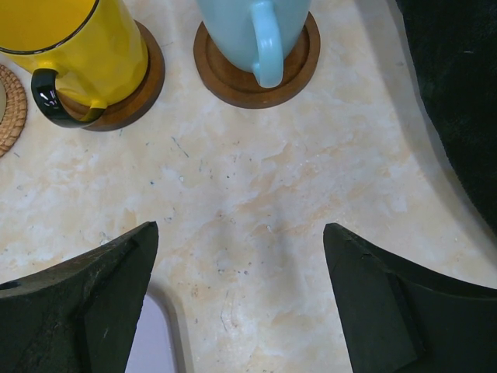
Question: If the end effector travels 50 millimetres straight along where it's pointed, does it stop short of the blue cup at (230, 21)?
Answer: Yes.

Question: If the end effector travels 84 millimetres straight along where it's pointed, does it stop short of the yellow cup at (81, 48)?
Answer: Yes.

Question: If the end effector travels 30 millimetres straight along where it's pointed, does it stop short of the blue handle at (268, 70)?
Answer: Yes.

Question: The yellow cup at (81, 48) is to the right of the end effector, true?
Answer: No.

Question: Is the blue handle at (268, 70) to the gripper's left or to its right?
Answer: Right.

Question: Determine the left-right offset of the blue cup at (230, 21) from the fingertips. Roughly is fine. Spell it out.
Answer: Left by seven millimetres.

